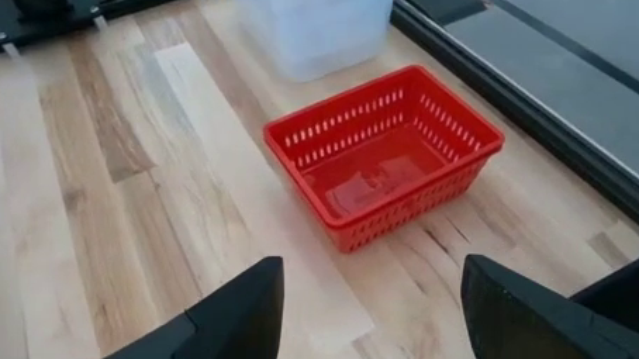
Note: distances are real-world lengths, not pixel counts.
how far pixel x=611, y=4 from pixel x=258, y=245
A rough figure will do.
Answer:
Close to 2539 millimeters.
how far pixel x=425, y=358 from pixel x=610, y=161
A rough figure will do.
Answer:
Close to 237 millimeters.
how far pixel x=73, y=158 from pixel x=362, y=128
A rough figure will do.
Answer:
Close to 278 millimeters.
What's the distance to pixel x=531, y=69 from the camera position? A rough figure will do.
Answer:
That's 1915 millimeters.
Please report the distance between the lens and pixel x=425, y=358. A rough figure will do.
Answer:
It's 298 millimeters away.
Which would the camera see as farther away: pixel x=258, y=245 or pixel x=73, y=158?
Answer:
Pixel x=73, y=158 is the farther one.
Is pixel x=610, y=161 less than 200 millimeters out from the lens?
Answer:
no
